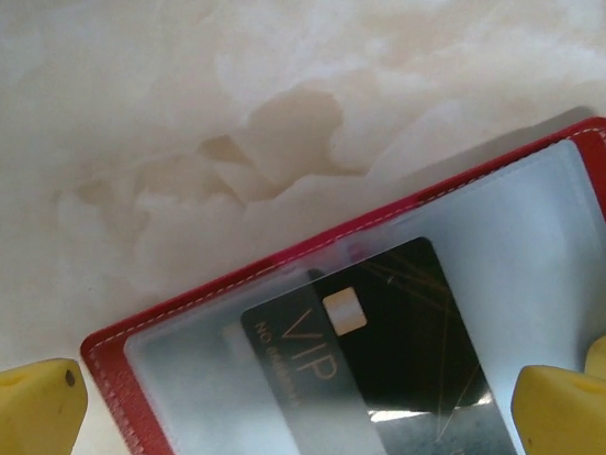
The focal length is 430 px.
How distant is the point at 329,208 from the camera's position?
122mm

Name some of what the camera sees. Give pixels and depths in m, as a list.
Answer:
- card holder [160, 421]: 0.122 m
- black credit card [391, 333]: 0.119 m

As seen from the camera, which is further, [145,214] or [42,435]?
[145,214]

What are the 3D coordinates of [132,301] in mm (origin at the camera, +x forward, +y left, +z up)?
(121, 48, -21)

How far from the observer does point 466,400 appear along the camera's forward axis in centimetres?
12.1

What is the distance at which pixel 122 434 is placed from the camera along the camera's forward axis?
0.12 meters

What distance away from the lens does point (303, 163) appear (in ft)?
0.39

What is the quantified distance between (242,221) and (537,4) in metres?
0.10

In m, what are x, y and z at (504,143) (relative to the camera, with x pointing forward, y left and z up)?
(0.123, -0.057, 0.024)

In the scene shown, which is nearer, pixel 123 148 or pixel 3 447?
pixel 3 447

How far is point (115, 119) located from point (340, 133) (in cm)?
6.2

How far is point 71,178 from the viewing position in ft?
0.38

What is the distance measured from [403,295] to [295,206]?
1.51 inches

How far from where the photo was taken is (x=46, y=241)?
118 millimetres

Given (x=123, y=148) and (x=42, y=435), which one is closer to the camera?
(x=42, y=435)

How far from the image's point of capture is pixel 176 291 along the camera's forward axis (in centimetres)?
12.1

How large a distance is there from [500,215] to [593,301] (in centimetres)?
3.8

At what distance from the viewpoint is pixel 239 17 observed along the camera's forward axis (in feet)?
0.38
